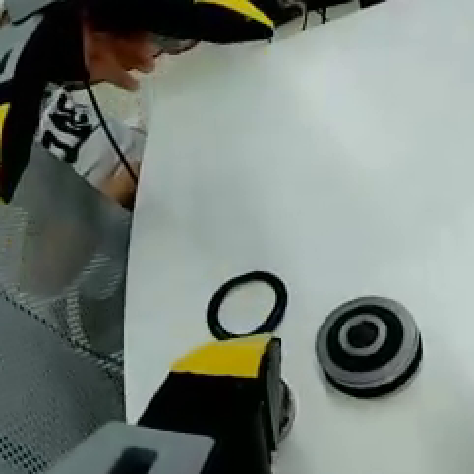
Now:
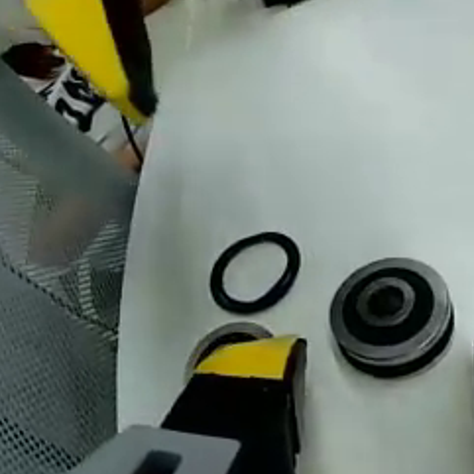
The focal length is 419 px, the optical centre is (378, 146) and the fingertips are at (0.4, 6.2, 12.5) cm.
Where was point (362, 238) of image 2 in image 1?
[342, 276]
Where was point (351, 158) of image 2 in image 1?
[330, 199]
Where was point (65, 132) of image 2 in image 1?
[52, 168]
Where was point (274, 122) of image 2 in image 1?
[257, 162]
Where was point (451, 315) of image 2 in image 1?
[419, 346]
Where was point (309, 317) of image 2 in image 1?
[298, 347]
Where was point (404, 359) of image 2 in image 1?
[380, 383]
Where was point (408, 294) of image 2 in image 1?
[381, 328]
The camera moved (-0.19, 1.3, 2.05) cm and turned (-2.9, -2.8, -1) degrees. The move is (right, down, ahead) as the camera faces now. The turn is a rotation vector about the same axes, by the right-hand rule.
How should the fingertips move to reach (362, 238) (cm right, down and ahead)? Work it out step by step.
Match in image 1: (342, 276)
Lens distortion: too large to triangulate
Depth ≈ 18.5 cm
Right of the camera = (x - centre x) · depth / focal length = (362 - 378) · 18.5 / 419 = -0.7 cm
Down from the camera = (y - centre y) · depth / focal length = (238 - 146) · 18.5 / 419 = 4.1 cm
From the fingertips = (right, down, depth) - fingertips = (-0.7, 4.1, 18.5) - (0.4, 6.2, 12.5) = (-1.1, -2.1, 6.0) cm
Is that point where the fingertips would close? no
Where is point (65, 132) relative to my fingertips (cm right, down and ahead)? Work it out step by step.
Match in image 1: (52, 168)
Lens distortion: too large to triangulate
Depth ≈ 24.0 cm
Right of the camera ≈ -22.6 cm
Down from the camera ≈ -1.0 cm
From the fingertips = (right, down, depth) - fingertips = (-22.6, -1.0, 24.0) - (0.4, 6.2, 12.5) = (-23.0, -7.2, 11.5) cm
Is that point where the fingertips would close? no
